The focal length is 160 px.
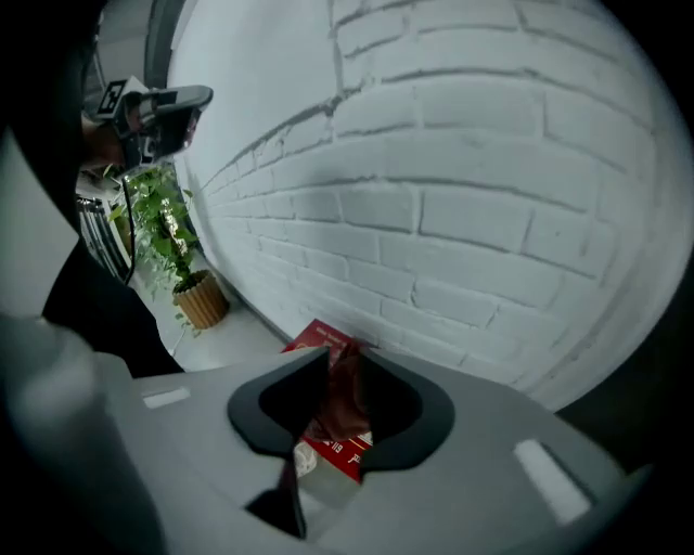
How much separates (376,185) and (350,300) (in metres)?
0.226

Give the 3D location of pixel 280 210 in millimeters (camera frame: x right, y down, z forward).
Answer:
(-151, -144, 340)

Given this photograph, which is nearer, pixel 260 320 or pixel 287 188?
pixel 287 188

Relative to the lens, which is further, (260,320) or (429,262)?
(260,320)

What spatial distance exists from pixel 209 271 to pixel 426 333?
1.556 m

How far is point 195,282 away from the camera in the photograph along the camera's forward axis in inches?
41.26

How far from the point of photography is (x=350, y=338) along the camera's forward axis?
0.992 feet

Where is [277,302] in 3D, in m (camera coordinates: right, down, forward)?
(-0.305, 0.122, 0.672)

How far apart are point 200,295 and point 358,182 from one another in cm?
138.0

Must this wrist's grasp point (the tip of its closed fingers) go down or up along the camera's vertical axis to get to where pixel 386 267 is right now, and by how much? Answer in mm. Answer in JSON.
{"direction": "up", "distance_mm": 65}

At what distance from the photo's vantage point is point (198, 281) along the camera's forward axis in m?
1.075

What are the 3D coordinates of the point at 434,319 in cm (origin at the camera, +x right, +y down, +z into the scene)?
(13.6, 7.0, 23.6)

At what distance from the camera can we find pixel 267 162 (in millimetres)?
287

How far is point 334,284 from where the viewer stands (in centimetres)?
34.9

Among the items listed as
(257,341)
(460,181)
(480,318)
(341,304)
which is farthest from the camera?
(257,341)

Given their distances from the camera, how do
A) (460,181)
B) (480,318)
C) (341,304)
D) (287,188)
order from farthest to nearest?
(341,304), (287,188), (480,318), (460,181)

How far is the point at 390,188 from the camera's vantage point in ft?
0.626

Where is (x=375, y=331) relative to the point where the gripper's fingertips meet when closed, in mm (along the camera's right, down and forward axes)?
(69, 70, 238)

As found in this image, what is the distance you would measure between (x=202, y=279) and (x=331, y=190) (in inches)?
58.14

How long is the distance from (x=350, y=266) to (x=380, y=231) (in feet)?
0.295

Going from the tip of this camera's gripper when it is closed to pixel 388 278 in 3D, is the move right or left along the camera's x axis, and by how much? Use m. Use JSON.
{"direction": "right", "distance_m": 0.072}

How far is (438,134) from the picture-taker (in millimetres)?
131

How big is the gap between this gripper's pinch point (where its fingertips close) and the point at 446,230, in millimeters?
178

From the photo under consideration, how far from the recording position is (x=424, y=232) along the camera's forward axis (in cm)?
19.2

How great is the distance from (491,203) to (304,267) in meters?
0.372

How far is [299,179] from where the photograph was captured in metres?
0.266
